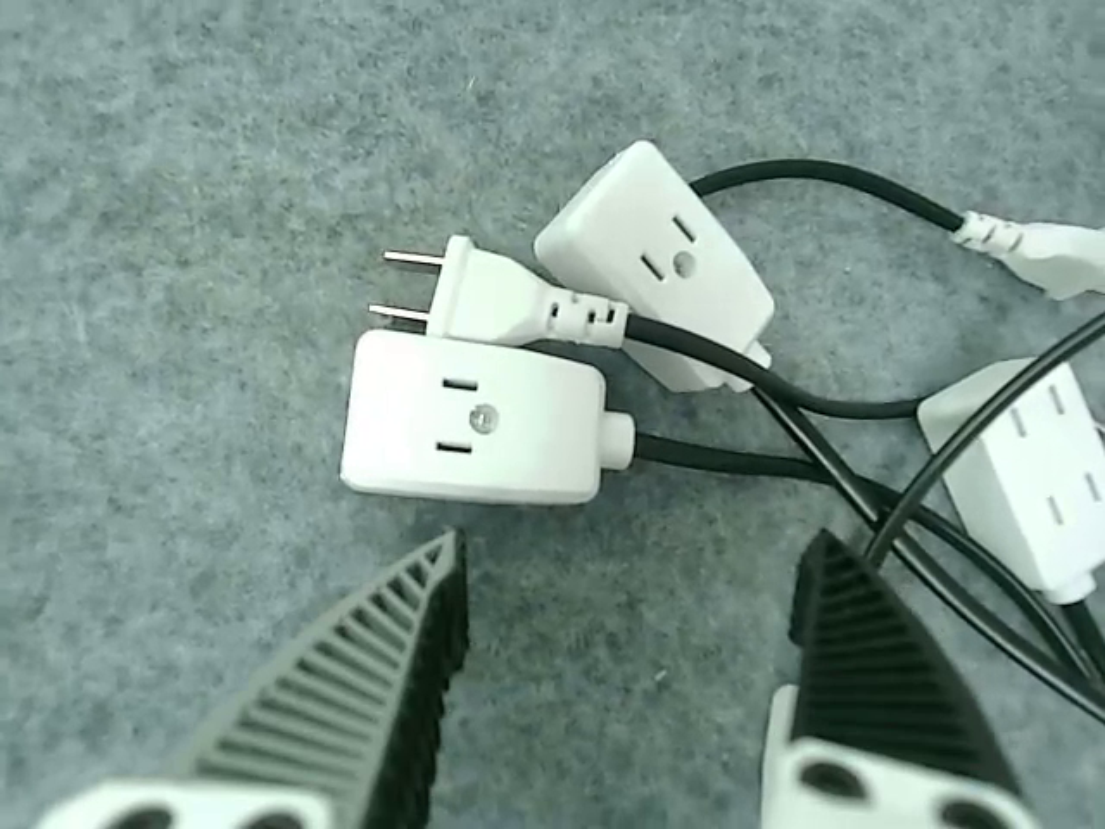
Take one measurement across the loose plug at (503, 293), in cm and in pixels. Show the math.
Real size ~ 1.8 cm
Edges: (490, 343), (513, 260)
Size in the image = sqrt((513 - 490)**2 + (343 - 260)**2) = 86 px
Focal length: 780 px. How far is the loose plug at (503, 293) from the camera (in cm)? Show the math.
Distance from the camera = focal length * real size / size in the image = 780 * 1.8 / 86 = 16.3 cm
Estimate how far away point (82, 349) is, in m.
0.153
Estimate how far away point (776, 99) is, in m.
0.211
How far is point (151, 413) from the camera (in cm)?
15.3
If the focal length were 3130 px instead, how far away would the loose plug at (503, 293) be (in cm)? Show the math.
Distance from the camera = focal length * real size / size in the image = 3130 * 1.8 / 86 = 65.5 cm
